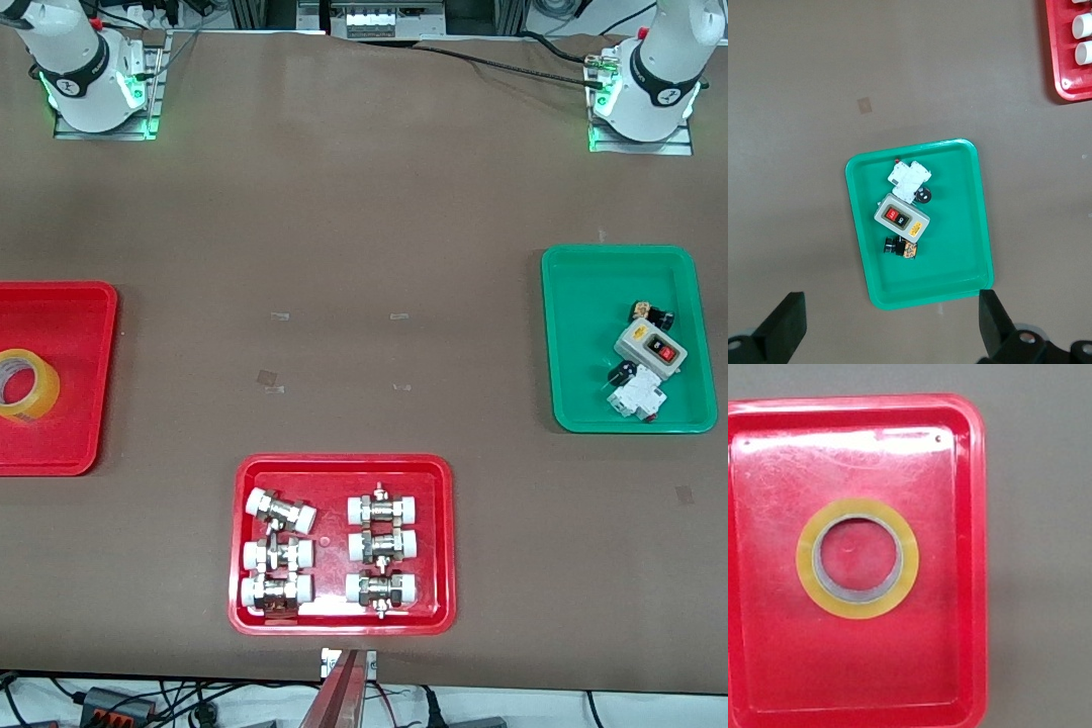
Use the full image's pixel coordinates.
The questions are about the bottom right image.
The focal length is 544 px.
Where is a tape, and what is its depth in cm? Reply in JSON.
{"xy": [859, 609], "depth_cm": 50.2}
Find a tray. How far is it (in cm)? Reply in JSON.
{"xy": [767, 675], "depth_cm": 55.8}
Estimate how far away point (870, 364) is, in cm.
52.2
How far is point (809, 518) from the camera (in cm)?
53.9
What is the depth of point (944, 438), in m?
0.53
